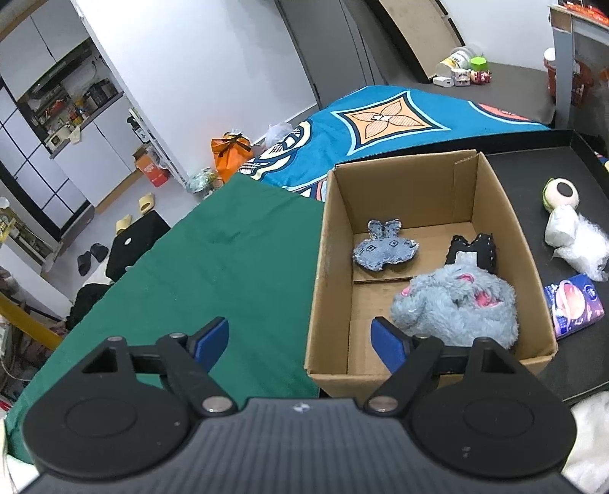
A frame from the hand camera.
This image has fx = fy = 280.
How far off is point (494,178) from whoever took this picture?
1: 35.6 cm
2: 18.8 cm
2
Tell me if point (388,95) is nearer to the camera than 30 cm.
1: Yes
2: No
2
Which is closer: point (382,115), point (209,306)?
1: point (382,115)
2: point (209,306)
2
